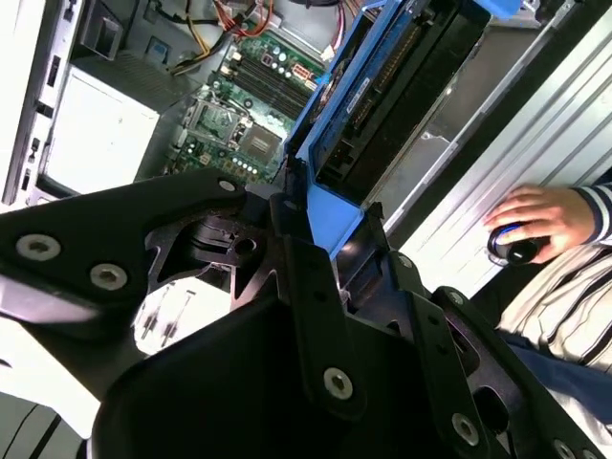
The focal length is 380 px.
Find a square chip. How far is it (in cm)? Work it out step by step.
Pixel: (260, 143)
Opposite edges: (245, 135), (275, 152)
Apparent size = √((275 − 245)² + (152 − 135)²) = 34 px
Actual size ≈ 4.3 cm
Distance = focal length × actual size ÷ apparent size = 380 × 4.3 ÷ 34 = 48.1 cm
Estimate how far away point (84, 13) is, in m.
0.29
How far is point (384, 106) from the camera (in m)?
0.13
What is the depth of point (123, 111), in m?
0.33
